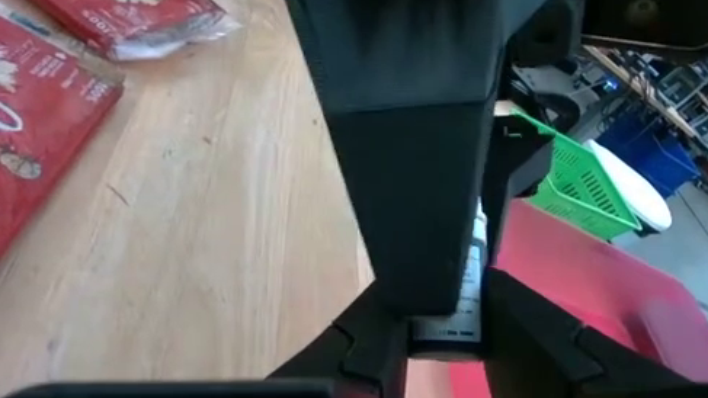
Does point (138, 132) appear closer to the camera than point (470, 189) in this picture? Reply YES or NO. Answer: NO
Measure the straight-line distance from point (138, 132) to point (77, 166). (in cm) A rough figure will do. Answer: 4cm
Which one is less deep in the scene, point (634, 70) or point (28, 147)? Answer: Point (28, 147)
